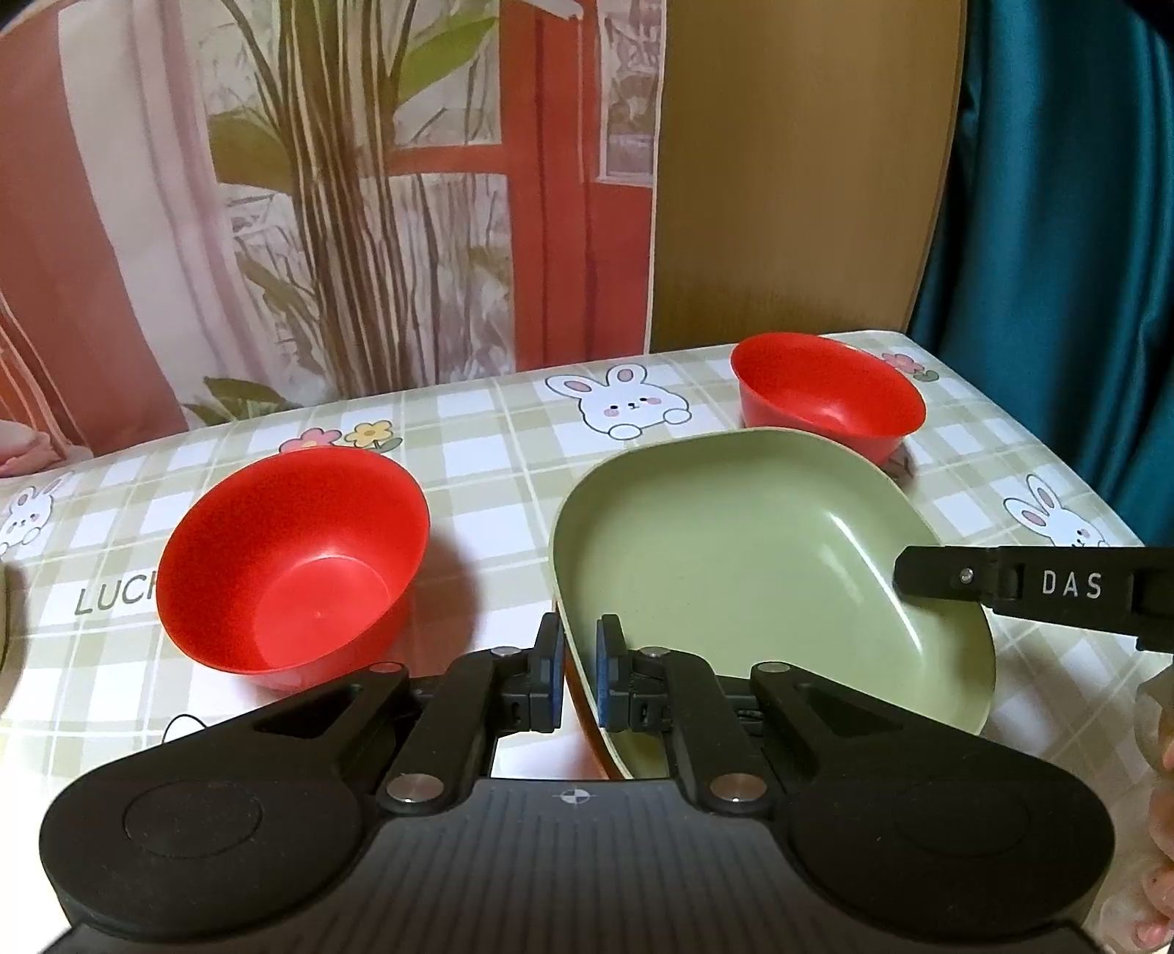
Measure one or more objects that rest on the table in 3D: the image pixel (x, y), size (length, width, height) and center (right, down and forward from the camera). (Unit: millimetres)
1. red bowl: [296, 571], [116, 109, 49], [-120, 44, 206] mm

